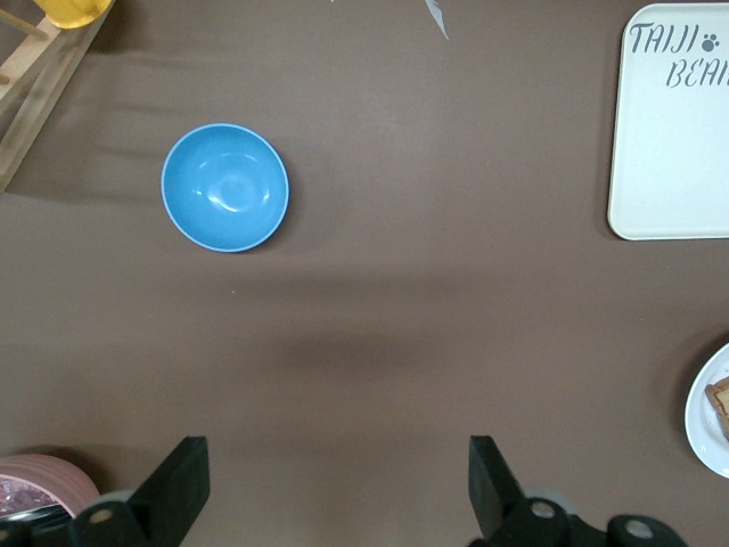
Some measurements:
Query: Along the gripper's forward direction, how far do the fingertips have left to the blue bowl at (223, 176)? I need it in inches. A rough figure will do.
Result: Roughly 14 inches.
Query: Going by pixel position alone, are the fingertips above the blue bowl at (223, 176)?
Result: No.
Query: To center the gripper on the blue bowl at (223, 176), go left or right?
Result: Left.
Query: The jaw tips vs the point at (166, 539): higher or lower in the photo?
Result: Higher.
